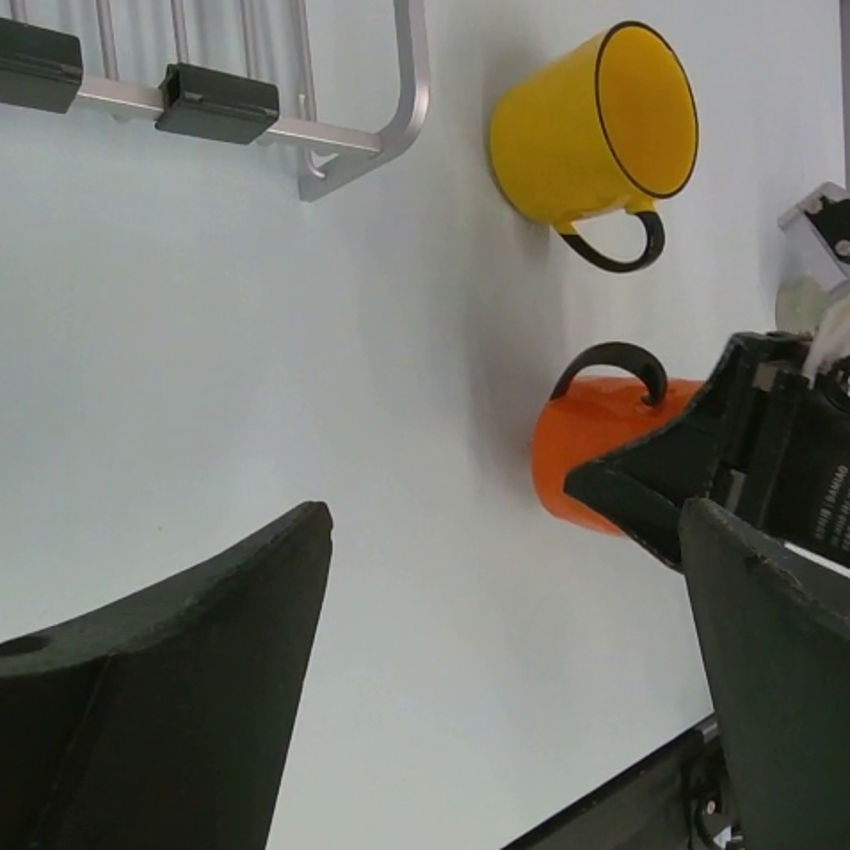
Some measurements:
Operator: Determine the physical width of the yellow cup near (596, 134).
Robot: ~0.112 m
Operator: The yellow cup near (596, 134) is how far from the camera?
Robot: ~0.335 m
Operator: How far does the camera sit from the orange mug near (591, 416)?
Robot: ~0.350 m
